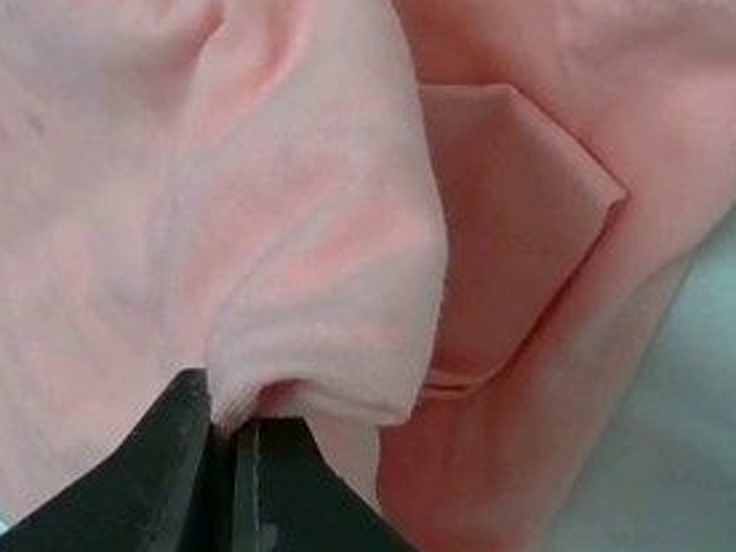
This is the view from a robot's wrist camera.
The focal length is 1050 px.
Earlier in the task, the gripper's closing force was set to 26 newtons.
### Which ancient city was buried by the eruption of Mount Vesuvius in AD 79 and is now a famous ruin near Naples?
Pompeii

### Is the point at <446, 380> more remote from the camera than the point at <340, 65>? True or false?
True

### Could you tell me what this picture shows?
A dark two-fingered gripper is pinching a fold of soft pink fabric that lies on a pale surface.

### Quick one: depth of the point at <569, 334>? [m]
Approximately 0.202 m

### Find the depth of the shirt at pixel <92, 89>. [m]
Approximately 0.212 m

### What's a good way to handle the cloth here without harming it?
Hold it by a gathered fold and lift slowly so it doesn't snag or stretch.

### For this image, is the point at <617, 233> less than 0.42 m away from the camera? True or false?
True

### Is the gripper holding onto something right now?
Yes, it is.

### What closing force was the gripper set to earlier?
It was set to 26 newtons.

